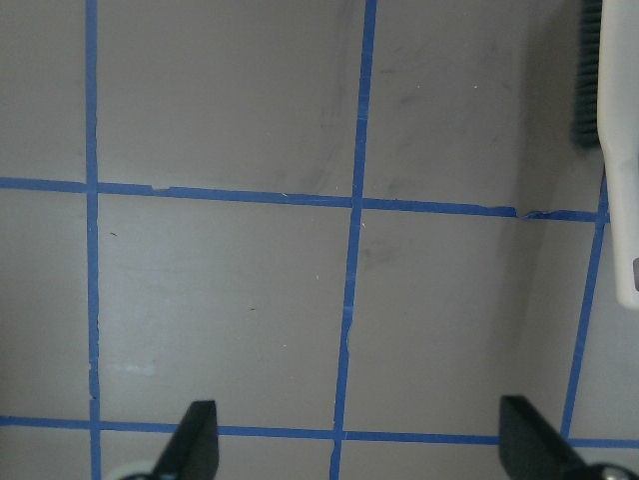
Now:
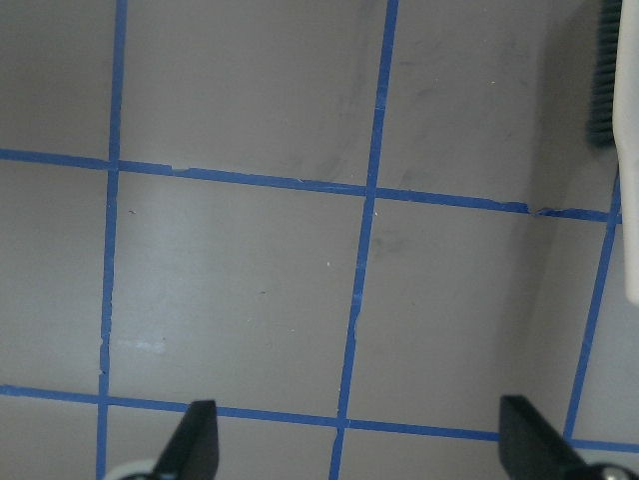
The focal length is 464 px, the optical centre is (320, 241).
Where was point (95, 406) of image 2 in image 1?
[87, 432]
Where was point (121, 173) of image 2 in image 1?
[100, 195]
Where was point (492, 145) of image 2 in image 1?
[477, 150]
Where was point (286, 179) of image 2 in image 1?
[270, 194]
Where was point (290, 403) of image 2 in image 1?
[285, 418]
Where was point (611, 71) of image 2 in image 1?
[594, 72]
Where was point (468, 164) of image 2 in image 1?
[454, 170]
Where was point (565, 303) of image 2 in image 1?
[557, 305]
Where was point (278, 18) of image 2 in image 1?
[253, 30]
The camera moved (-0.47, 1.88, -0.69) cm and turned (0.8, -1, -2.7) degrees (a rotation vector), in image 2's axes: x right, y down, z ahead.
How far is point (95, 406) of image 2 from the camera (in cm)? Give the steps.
Same point in image 1: (87, 432)
Lens distortion: small
Corrected for the turn = (87, 432) rotated by (-0.8, 1, 2.7) degrees = (87, 427)
Disparity in y = 427 - 406 = 21 px
Pixels from centre = 427 - 241 = 186 px
Depth = (focal length · move down - pixels from centre · move ahead) / disparity = (464 · 1.88 - 186 · (-0.69)) / 21 = (872.32 - (-128.34)) / 21 = 1000.66 / 21 = 47.7 cm
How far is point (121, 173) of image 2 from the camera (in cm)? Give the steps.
Same point in image 1: (100, 195)
Lens distortion: small
Corrected for the turn = (100, 195) rotated by (-0.8, 1, 2.7) degrees = (112, 192)
Disparity in y = 192 - 173 = 19 px
Pixels from centre = 192 - 241 = -49 px
Depth = (focal length · move down - pixels from centre · move ahead) / disparity = (464 · 1.88 - (-49) · (-0.69)) / 19 = (872.32 - 33.81) / 19 = 838.51 / 19 = 44.1 cm
